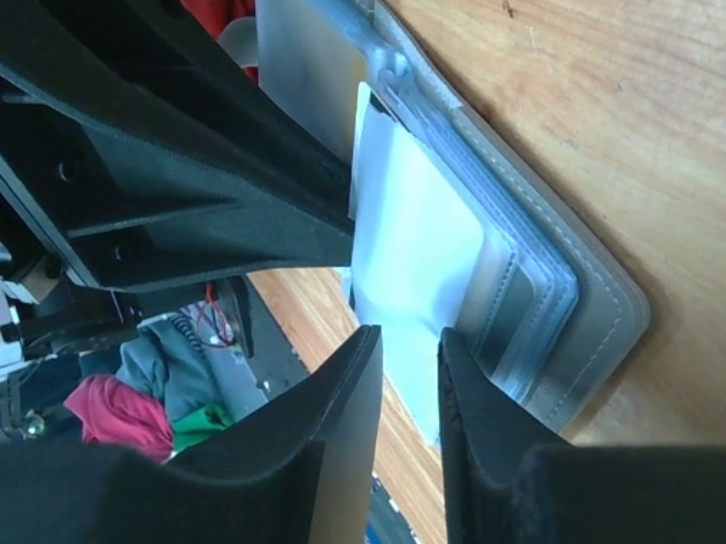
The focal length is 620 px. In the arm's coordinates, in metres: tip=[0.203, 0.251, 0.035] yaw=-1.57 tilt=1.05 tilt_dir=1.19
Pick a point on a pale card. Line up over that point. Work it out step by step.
Pale card: pixel (416, 241)
Where the gripper would land: (480, 312)
Gap right in the image ≈ -0.008 m
Gap up in the image ≈ 0.021 m
Image right, in the arm's axes = (cos(yaw), sin(yaw)) = (cos(-1.57), sin(-1.57)) = (0.001, -1.000)
Image up, in the arm's axes = (-sin(yaw), cos(yaw)) = (1.000, 0.001)
Move = gap right × image right + gap up × image up = -0.008 × (0.001, -1.000) + 0.021 × (1.000, 0.001) = (0.021, 0.008) m
Goal = tip + move = (0.203, 0.251) + (0.021, 0.008) = (0.224, 0.259) m
Length of the move = √(0.021² + 0.008²) = 0.022 m
Lined up before moving (within 0.02 m)? 0.022 ≥ 0.02, so no
